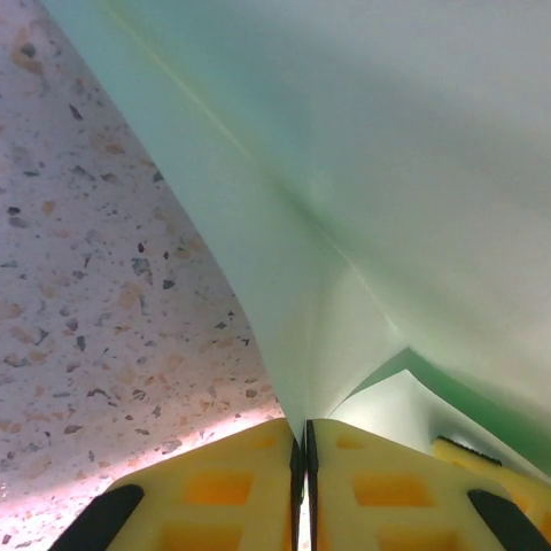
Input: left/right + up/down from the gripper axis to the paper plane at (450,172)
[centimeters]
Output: 3.3 centimeters right; 4.7 centimeters up
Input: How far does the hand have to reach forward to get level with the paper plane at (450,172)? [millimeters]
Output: roughly 37 millimeters
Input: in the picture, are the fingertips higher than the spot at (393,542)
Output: yes
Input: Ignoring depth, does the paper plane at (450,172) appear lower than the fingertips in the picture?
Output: no
